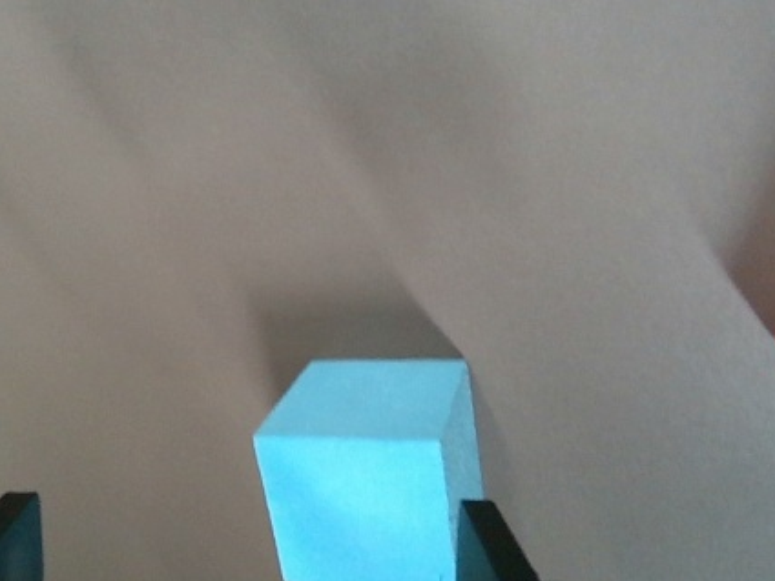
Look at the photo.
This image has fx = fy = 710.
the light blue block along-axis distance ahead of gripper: 5.2 cm
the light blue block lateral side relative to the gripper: right
